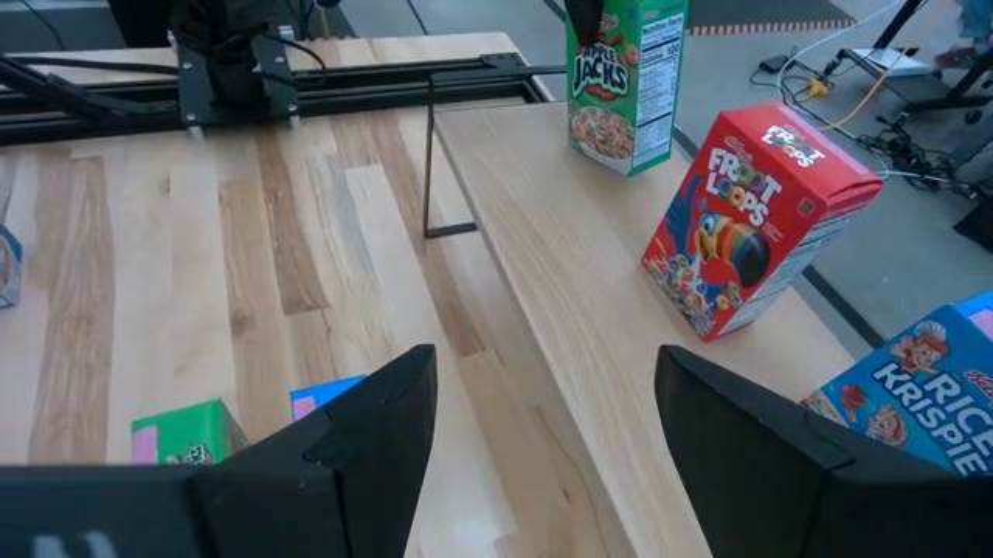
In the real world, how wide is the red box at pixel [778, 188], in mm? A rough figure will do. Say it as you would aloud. seventy-eight millimetres
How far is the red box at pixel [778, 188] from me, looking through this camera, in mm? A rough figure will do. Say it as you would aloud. two hundred thirty-four millimetres
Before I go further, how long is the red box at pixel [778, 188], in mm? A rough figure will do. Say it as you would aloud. one hundred twenty-two millimetres
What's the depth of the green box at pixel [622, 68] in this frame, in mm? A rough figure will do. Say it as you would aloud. three hundred thirty-three millimetres
